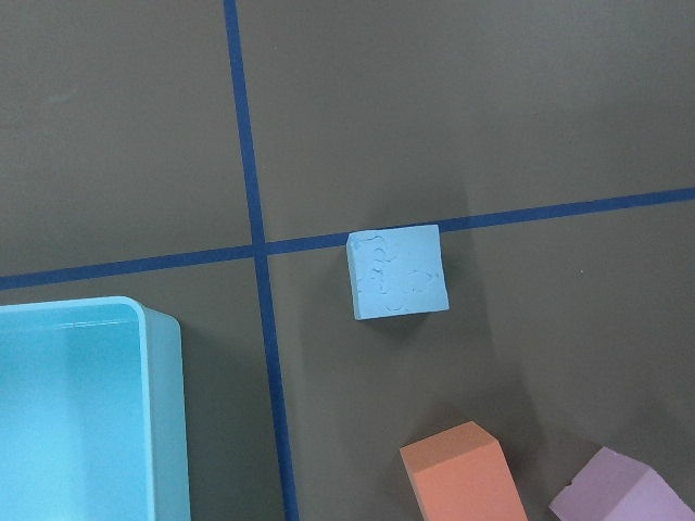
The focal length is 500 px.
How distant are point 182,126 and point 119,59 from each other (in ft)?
0.249

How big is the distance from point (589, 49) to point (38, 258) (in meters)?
0.475

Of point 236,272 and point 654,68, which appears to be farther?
point 654,68

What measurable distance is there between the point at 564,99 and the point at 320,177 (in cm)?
21.2

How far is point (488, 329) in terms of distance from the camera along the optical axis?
39.3cm

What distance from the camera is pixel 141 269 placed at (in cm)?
38.6

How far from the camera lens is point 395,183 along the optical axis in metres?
0.403

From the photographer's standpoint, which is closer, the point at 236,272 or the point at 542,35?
the point at 236,272

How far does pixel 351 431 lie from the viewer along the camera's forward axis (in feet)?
1.246

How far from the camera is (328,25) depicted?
1.359 ft

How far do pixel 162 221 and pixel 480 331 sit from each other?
0.857 ft

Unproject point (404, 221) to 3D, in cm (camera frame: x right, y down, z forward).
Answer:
(4.5, -3.2, 40.0)

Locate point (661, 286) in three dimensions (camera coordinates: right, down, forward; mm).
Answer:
(252, 19, 403)

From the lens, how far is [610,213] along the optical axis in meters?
0.408

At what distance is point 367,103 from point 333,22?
0.075m

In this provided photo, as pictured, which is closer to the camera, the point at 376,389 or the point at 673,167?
the point at 376,389

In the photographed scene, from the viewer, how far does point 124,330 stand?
0.379 m

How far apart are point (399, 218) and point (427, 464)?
0.181 meters

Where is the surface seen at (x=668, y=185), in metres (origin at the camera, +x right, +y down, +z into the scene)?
(0.263, -0.064, 0.413)

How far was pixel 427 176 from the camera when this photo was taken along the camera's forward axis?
0.405 m

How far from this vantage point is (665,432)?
1.280 ft
